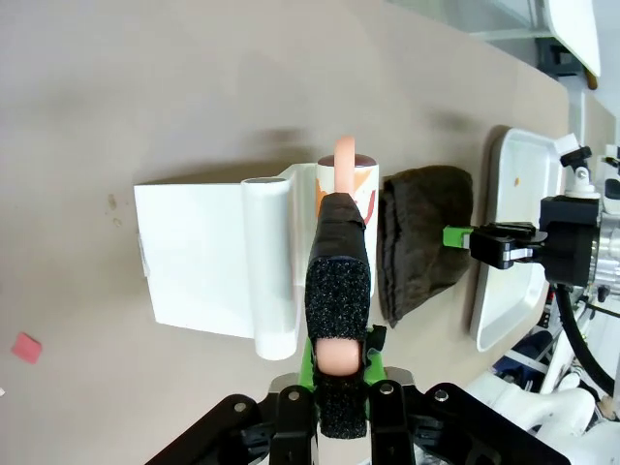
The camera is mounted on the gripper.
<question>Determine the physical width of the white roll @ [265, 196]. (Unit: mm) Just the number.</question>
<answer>23</answer>
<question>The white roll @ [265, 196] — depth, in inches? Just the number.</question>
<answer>6.9</answer>
